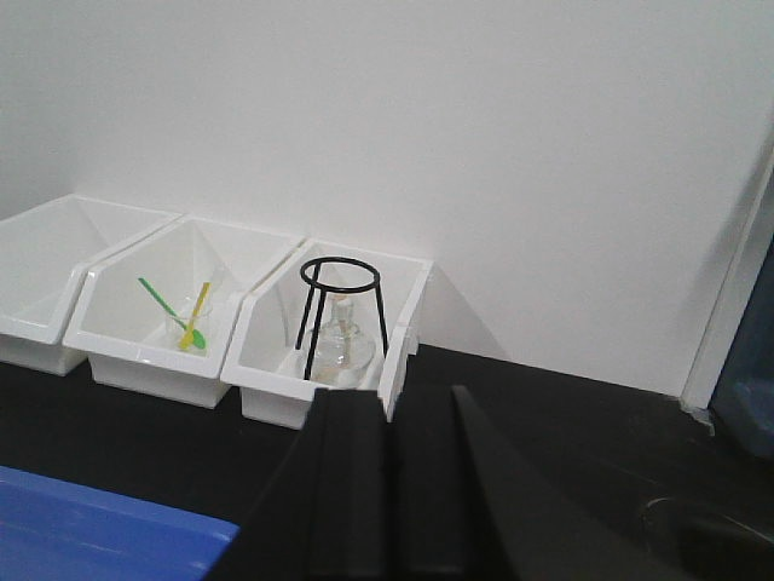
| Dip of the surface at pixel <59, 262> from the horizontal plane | 89° |
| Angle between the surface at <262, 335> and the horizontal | 86° |
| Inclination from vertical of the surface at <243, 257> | 4° |
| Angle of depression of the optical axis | 25° |
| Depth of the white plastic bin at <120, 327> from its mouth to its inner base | 3.9 in |
